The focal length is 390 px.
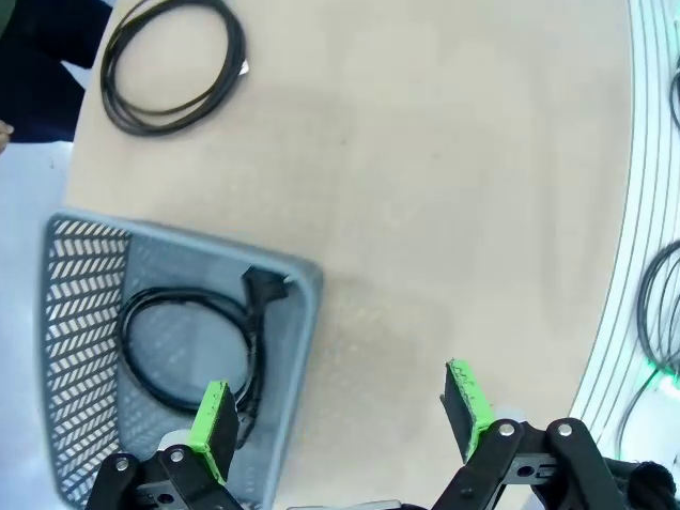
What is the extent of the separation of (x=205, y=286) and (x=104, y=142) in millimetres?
197

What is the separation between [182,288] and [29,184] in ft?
4.65

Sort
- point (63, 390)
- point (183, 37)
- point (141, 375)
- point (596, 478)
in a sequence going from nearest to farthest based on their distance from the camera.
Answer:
point (596, 478)
point (63, 390)
point (183, 37)
point (141, 375)

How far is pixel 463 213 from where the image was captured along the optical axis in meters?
0.33

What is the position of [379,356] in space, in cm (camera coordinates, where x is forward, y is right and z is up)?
(35.0, 3.6, -9.4)

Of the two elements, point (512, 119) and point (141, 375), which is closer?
point (512, 119)

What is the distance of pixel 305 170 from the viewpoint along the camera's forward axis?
1.115 ft

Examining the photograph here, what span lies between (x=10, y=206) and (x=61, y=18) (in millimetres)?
1148

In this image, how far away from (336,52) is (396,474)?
42.4 centimetres

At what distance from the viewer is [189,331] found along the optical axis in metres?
0.36

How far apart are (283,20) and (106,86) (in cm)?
20.0

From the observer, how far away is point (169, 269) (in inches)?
13.97

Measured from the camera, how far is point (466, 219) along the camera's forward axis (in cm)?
33.3

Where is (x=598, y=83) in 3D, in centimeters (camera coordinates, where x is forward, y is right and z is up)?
(30.8, 26.5, 17.7)

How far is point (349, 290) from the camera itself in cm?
34.6

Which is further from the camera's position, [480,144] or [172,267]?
[172,267]

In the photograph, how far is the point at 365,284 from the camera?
0.34 meters

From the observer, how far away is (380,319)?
1.137 ft

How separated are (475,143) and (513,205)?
66mm

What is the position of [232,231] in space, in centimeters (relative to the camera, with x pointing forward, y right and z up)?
(35.0, -10.0, 2.2)

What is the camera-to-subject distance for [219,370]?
35.9cm

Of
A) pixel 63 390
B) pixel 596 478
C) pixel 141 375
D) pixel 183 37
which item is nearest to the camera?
pixel 596 478

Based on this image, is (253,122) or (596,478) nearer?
(596,478)
